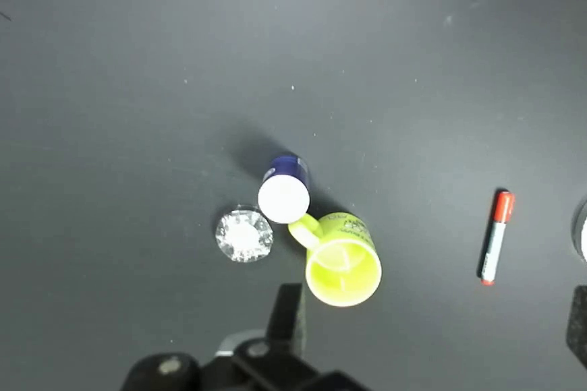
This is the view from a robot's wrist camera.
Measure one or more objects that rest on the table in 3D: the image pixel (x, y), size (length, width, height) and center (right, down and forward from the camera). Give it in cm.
blue and white bottle: [283, 197]; [5.0, 4.8, 10.8]; [-0.9, -1.2, 57.4] cm

